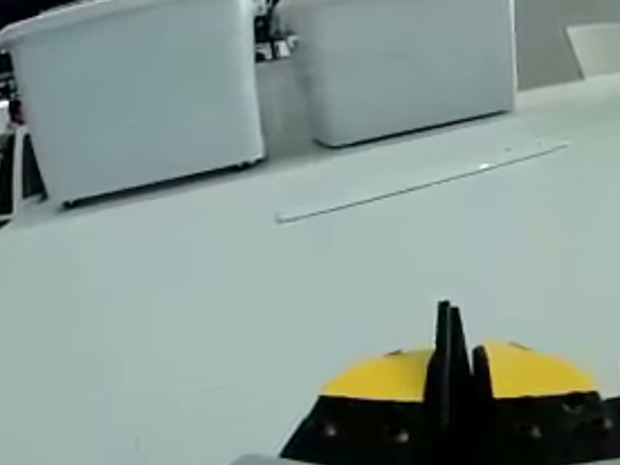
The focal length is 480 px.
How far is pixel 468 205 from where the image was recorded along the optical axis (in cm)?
33.8

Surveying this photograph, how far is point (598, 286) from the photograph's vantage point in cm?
18.4

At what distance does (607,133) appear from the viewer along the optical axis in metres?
0.44

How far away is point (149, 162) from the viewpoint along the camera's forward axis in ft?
2.25

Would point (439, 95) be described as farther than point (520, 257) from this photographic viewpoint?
Yes

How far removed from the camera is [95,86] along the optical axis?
62.4 cm

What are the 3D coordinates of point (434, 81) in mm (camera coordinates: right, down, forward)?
(193, -236, 702)

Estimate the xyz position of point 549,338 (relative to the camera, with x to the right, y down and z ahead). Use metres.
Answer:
(0.088, 0.045, 0.165)

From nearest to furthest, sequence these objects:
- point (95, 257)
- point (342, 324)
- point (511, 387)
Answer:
point (511, 387)
point (342, 324)
point (95, 257)

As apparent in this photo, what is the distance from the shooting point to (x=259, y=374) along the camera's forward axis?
197 mm

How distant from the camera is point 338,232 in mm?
353

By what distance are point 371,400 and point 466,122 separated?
719mm

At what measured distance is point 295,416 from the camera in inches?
6.52

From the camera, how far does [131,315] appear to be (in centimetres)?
27.9

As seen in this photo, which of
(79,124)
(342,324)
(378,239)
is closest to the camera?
(342,324)

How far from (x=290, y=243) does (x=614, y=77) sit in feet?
3.15

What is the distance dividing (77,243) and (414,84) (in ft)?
1.76

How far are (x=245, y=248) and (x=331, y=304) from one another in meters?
0.13

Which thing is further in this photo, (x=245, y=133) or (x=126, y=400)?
(x=245, y=133)

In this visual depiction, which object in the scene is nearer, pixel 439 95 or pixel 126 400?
pixel 126 400

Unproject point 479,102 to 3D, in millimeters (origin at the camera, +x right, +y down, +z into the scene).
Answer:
(279, -214, 730)

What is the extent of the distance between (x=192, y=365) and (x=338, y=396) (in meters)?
0.14

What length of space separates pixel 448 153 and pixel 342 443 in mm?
488
